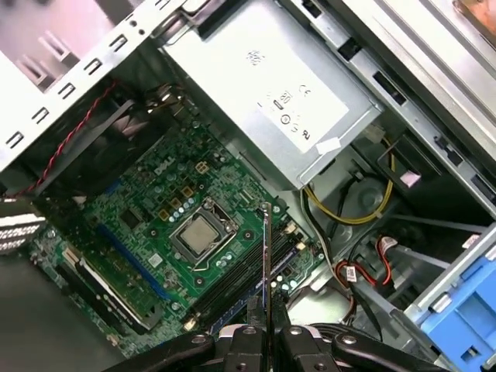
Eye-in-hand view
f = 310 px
To grasp the CPU socket at column 209, row 229, the gripper must open about 7 cm.
Judging by eye, the CPU socket at column 209, row 229 is 34 cm from the camera.
